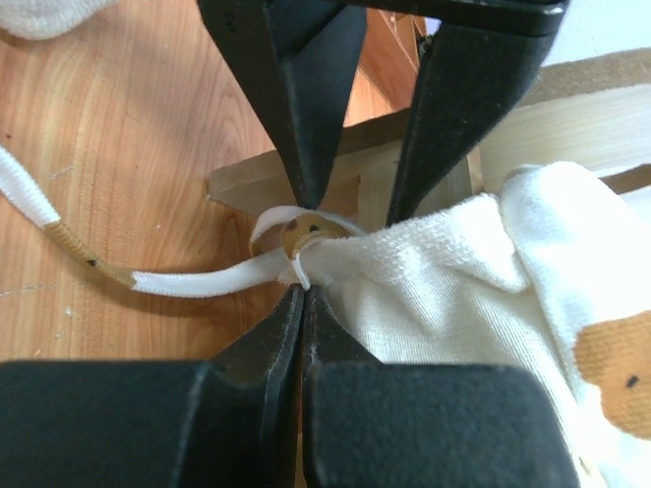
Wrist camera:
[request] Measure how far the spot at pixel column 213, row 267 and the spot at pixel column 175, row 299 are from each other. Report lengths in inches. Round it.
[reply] 1 in or so.
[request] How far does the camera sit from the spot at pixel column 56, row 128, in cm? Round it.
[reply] Roughly 13 cm from the viewpoint.
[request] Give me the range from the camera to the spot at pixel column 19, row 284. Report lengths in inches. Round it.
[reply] It's roughly 5 in from the lens.
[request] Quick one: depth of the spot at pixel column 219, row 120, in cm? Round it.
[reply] 21 cm or so.
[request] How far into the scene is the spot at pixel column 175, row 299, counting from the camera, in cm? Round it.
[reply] Estimated at 17 cm.
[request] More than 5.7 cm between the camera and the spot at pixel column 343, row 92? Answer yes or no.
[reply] Yes
